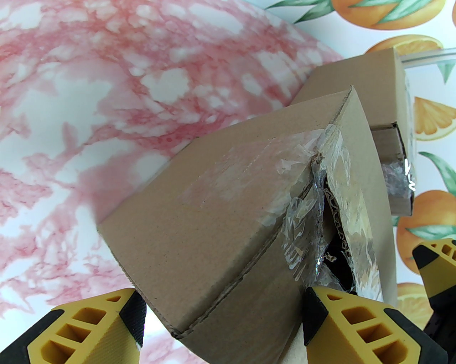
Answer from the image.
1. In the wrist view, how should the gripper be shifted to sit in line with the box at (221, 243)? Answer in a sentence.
The lateral and vertical move bringing the gripper in line with the box at (221, 243) is 0.5cm right and 3.4cm up.
